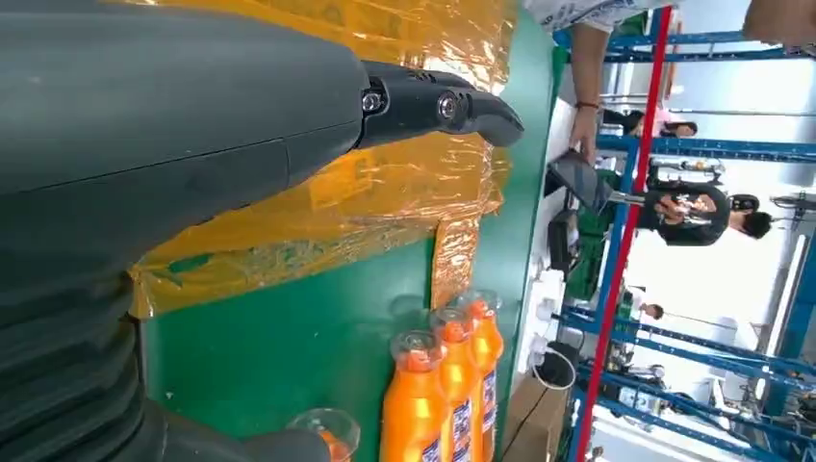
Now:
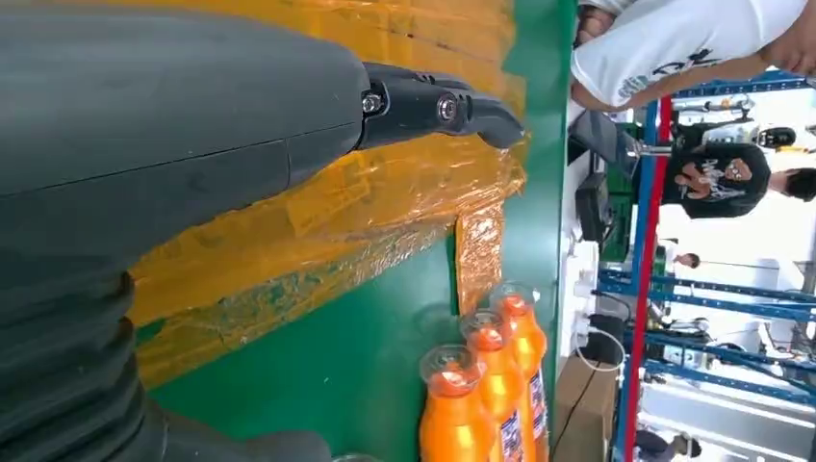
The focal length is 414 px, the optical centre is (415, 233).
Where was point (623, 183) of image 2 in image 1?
[595, 225]
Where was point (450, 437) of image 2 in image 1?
[410, 406]
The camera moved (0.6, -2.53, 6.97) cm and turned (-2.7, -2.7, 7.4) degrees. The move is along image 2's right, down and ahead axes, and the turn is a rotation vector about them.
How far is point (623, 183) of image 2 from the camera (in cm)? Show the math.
In image 1: (595, 225)
Lens distortion: small
Corrected for the turn = (595, 225) rotated by (2.7, 2.7, -7.4) degrees = (615, 180)
Parallax in x = 615 - 623 = -8 px, too small to triangulate
Depth by eye ≈ 219.0 cm
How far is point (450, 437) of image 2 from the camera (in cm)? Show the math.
In image 1: (410, 406)
Lens distortion: small
Corrected for the turn = (410, 406) rotated by (2.7, 2.7, -7.4) degrees = (450, 382)
Parallax in y = 382 - 437 = -55 px
Pixels from centre = 382 - 233 = 149 px
Depth = (focal length · move down - pixels from centre · move ahead) / parallax = (414 · (-2.53) - 149 · 6.97) / (-55) = (-1047.42 - 1038.53) / (-55) = -2085.95 / (-55) = 37.9 cm
